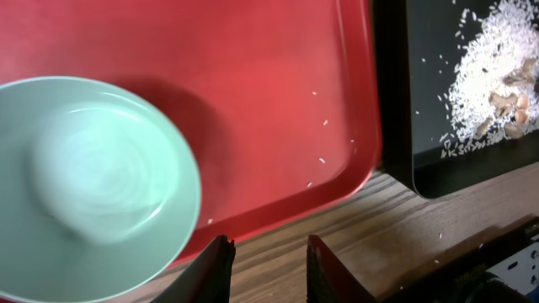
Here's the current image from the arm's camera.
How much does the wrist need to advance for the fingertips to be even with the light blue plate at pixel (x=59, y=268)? 4.3 centimeters
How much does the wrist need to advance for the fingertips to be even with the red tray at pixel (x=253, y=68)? 13.0 centimeters
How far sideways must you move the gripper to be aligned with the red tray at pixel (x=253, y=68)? 1.1 centimeters left
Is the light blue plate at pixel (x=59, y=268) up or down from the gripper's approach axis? down
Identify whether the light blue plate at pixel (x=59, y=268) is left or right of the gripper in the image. left
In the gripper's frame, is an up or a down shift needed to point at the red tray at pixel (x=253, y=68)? up
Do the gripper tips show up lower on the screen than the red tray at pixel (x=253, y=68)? yes
